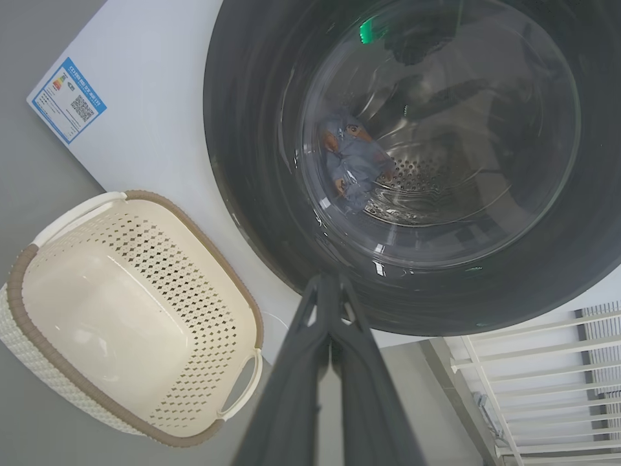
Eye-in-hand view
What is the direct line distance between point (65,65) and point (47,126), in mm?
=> 118mm
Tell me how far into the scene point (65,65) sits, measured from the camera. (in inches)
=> 15in
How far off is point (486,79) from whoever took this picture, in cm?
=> 30cm
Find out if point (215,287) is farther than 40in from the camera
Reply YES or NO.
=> NO
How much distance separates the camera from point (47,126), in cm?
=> 46cm
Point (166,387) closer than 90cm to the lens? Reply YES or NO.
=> YES
